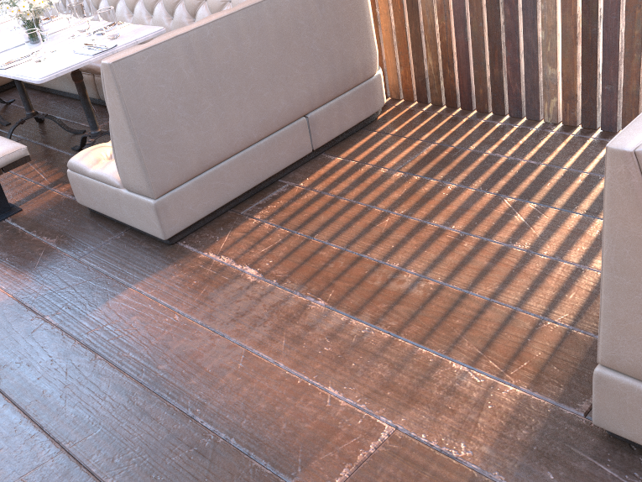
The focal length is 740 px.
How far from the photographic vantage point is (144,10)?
5.08 metres

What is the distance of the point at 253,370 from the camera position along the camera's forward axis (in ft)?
8.06

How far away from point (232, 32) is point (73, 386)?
5.31 ft

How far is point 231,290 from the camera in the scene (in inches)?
114

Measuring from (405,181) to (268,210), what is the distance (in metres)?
0.64

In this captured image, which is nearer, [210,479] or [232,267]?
[210,479]

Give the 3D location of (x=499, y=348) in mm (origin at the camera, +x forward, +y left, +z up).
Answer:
(2359, -559, -334)

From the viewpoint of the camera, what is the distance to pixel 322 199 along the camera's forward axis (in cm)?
340

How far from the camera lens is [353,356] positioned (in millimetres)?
2436

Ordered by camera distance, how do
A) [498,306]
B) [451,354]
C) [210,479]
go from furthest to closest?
[498,306] > [451,354] > [210,479]

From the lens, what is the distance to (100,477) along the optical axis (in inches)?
85.2

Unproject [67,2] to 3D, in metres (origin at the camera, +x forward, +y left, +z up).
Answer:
(3.98, 1.39, 1.31)

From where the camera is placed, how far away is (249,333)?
263 centimetres

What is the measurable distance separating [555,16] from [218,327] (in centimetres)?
208

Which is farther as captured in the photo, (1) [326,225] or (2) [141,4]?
(2) [141,4]

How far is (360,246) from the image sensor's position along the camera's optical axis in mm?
3000

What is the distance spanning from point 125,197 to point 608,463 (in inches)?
86.9

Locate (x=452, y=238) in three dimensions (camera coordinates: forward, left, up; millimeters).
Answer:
(2941, -517, 12)

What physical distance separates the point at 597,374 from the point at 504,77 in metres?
2.20

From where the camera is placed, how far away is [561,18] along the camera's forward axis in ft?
11.0

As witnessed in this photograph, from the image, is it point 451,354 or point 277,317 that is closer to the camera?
point 451,354

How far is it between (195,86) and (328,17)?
85 centimetres

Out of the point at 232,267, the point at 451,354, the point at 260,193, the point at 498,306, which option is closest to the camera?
the point at 451,354
